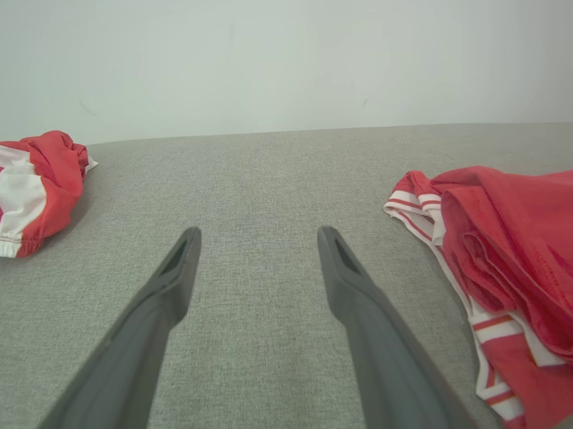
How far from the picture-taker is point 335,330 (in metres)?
0.182

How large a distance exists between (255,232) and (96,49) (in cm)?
54.5

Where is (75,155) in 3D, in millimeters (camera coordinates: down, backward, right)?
(-67, -295, -232)

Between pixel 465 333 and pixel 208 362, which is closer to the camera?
pixel 208 362

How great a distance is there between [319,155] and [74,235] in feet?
0.908

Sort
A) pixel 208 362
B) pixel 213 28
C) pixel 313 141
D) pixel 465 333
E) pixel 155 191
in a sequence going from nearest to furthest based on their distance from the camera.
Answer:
1. pixel 208 362
2. pixel 465 333
3. pixel 155 191
4. pixel 313 141
5. pixel 213 28

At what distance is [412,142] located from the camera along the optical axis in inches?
15.74

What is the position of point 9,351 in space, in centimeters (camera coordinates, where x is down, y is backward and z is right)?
(8.9, -15.9, -17.9)

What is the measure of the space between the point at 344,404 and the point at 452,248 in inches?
4.87

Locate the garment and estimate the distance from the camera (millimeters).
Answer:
[549, 250], 187 millimeters

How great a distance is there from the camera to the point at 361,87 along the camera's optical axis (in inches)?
24.18

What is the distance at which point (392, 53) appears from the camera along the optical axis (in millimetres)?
587

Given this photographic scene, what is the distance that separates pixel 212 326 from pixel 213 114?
523 mm

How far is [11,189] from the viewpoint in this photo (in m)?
0.214

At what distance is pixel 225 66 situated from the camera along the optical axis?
560mm

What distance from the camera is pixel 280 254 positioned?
225 mm

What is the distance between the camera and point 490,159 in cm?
35.5

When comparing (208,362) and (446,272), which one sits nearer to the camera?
(208,362)
